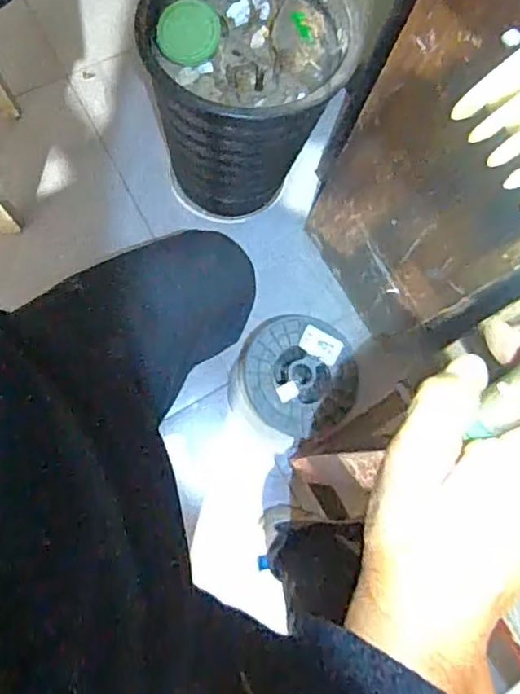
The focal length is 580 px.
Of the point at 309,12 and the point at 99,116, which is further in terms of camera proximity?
the point at 99,116

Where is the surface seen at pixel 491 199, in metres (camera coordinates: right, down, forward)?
(0.281, -0.190, 0.712)

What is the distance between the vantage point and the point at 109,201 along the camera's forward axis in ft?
3.86

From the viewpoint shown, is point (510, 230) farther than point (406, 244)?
No

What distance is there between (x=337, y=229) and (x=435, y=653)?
2.807ft

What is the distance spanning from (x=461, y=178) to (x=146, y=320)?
0.43m

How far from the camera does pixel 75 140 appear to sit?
47.48 inches

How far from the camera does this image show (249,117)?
74.9 cm

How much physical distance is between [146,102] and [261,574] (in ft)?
3.13

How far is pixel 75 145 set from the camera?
1.19m

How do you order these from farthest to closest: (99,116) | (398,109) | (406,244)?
(99,116) > (406,244) > (398,109)

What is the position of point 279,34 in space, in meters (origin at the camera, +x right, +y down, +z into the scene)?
(0.036, -0.518, 0.859)

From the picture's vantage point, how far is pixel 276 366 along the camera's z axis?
943 mm

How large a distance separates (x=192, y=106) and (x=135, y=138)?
0.51 metres

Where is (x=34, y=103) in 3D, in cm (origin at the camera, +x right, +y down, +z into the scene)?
(-53.1, -57.4, 120.9)

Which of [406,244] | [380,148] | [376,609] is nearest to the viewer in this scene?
[376,609]

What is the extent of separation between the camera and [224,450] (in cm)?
113.4

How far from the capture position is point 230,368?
1152mm

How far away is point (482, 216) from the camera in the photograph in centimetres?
73.4

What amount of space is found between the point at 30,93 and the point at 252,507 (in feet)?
3.26

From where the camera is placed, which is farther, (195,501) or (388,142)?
(195,501)

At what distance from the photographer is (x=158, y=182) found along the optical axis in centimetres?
119.7

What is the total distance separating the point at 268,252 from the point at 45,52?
2.885ft
